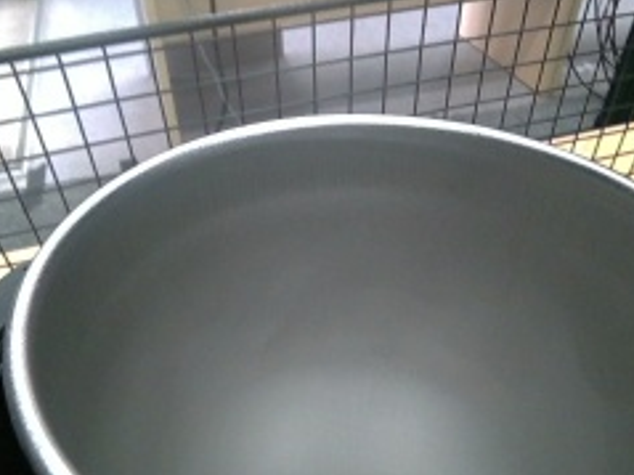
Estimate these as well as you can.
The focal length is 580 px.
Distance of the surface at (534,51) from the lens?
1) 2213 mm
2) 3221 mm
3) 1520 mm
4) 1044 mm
3) 1520 mm
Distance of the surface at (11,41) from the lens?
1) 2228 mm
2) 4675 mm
1) 2228 mm
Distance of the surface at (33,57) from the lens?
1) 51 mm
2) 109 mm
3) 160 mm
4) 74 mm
3) 160 mm
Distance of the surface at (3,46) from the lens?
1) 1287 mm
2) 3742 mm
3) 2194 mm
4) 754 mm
3) 2194 mm
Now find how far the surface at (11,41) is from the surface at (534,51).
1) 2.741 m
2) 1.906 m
2) 1.906 m
